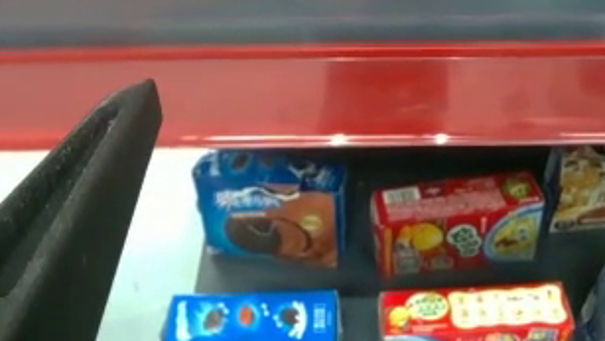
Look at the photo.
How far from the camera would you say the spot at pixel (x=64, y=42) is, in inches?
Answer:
10.0
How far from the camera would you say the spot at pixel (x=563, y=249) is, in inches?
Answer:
23.3
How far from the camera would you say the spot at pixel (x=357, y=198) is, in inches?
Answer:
23.9
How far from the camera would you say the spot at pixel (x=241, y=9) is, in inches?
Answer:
9.8
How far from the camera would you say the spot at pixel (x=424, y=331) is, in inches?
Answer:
19.0
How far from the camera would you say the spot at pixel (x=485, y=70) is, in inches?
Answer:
9.1
